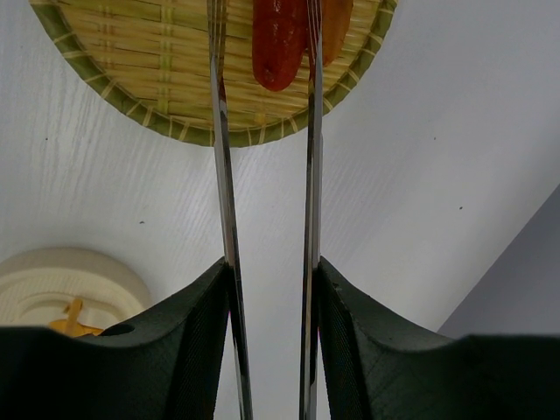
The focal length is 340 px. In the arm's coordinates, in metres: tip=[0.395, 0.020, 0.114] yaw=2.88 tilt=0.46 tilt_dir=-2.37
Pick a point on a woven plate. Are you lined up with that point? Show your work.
Woven plate: pixel (138, 52)
Going straight down, the gripper lands at: (237, 178)
Gap right in the picture: about -0.050 m
Gap up in the picture: about 0.078 m
Picture right, in the arm's axes = (cos(yaw), sin(yaw)) = (cos(2.88), sin(2.88)) = (-0.966, 0.259)
Picture up, in the arm's axes = (-sin(yaw), cos(yaw)) = (-0.259, -0.966)
Move = gap right * picture right + gap up * picture up = -0.050 * (-0.966, 0.259) + 0.078 * (-0.259, -0.966) = (0.028, -0.088) m
New position = tip + move = (0.395, 0.020) + (0.028, -0.088) = (0.423, -0.068) m
Length of the move = sqrt(0.028^2 + (-0.088)^2) = 0.092 m
Lined up (within 0.02 m)? 0.092 >= 0.02, so no
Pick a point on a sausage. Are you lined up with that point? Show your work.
Sausage: pixel (278, 19)
Going straight down, the gripper lands at: (237, 178)
Gap right in the picture: about 0.017 m
Gap up in the picture: about 0.094 m
Picture right, in the arm's axes = (cos(yaw), sin(yaw)) = (cos(2.88), sin(2.88)) = (-0.966, 0.259)
Picture up, in the arm's axes = (-sin(yaw), cos(yaw)) = (-0.259, -0.966)
Move = gap right * picture right + gap up * picture up = 0.017 * (-0.966, 0.259) + 0.094 * (-0.259, -0.966) = (-0.041, -0.086) m
New position = tip + move = (0.395, 0.020) + (-0.041, -0.086) = (0.354, -0.066) m
Length of the move = sqrt((-0.041)^2 + (-0.086)^2) = 0.095 m
Lined up (within 0.02 m)? 0.095 >= 0.02, so no
